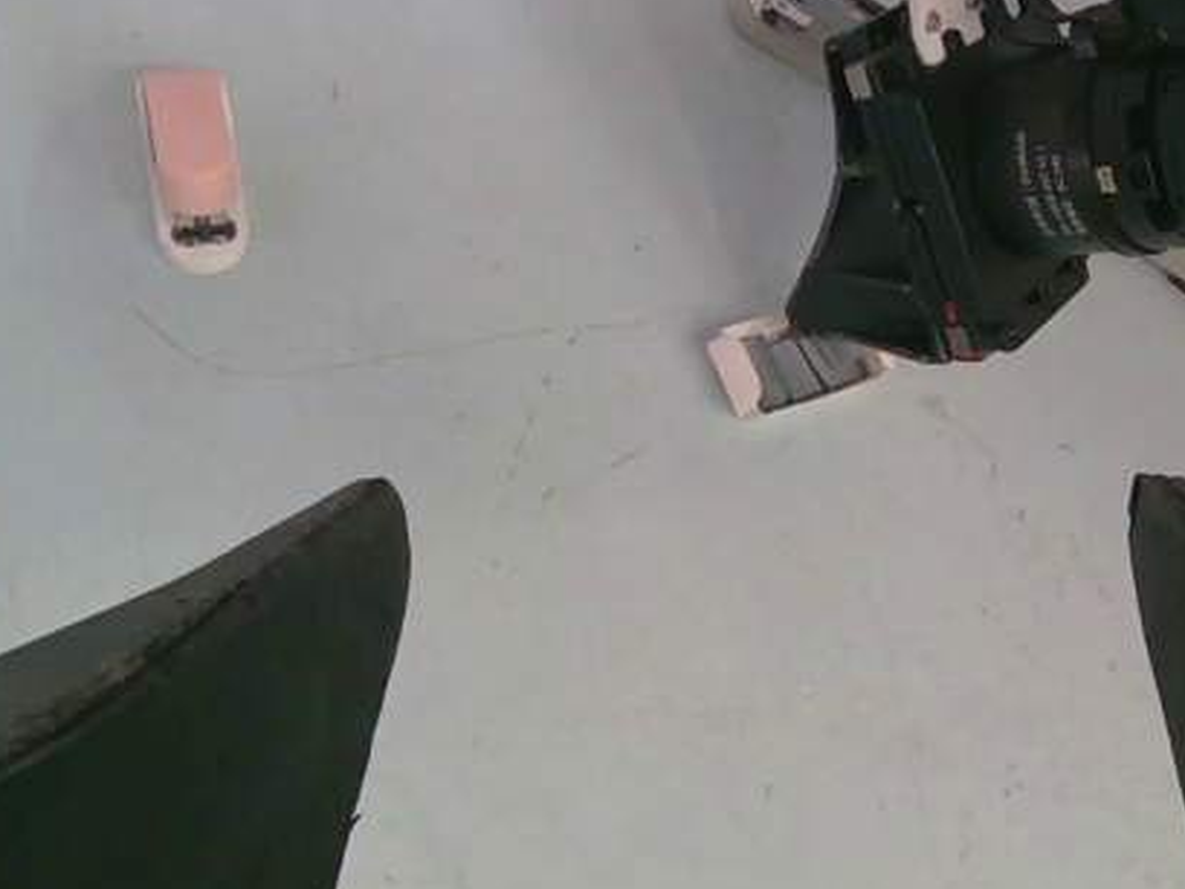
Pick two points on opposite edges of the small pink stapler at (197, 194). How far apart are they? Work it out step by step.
Real size ≈ 6.5 cm
Edges: (177, 72), (211, 274)
Size in the image = √((211 - 177)² + (274 - 72)²) = 205 px
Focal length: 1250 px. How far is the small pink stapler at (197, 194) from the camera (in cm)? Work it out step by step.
Depth = focal length × real size / size in the image = 1250 × 6.5 / 205 = 39.6 cm
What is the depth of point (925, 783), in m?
0.41
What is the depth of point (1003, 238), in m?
0.34
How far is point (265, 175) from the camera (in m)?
0.43
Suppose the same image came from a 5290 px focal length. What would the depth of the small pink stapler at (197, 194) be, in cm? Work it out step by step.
Depth = focal length × real size / size in the image = 5290 × 6.5 / 205 = 167.7 cm
